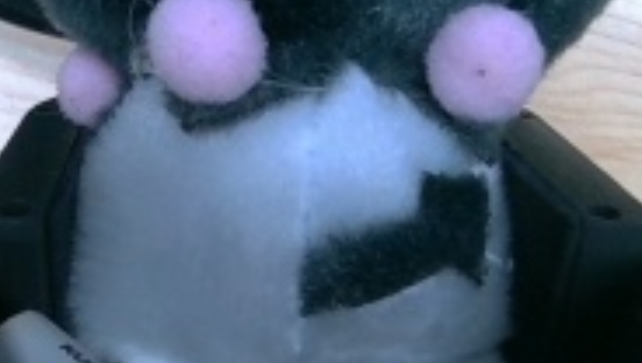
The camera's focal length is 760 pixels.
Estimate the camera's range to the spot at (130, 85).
0.08 m
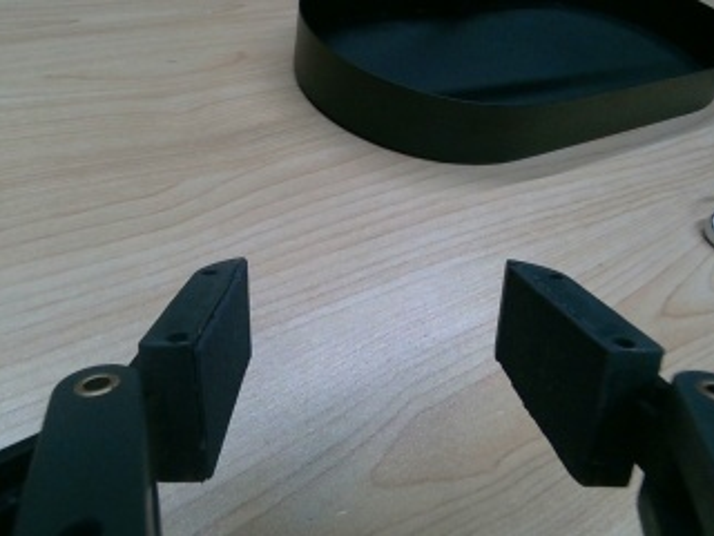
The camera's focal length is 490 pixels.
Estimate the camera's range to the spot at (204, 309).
0.08 m
